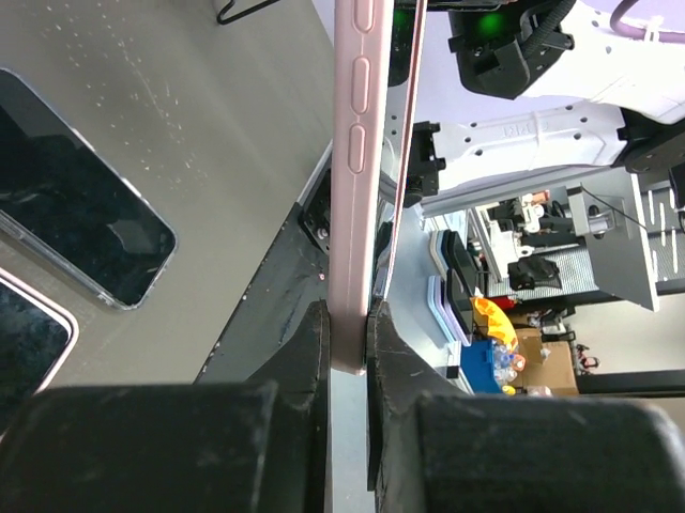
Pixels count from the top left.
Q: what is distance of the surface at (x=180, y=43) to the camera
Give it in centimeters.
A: It's about 37.2 centimeters away.
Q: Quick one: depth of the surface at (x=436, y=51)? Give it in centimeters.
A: Approximately 70.2 centimeters.
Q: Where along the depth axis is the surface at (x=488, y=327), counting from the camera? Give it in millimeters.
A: It's roughly 2959 millimeters from the lens.
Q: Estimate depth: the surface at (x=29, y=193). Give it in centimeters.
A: Approximately 23.4 centimeters.
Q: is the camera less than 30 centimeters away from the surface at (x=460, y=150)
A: No.
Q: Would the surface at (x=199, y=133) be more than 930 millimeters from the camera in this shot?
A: No.
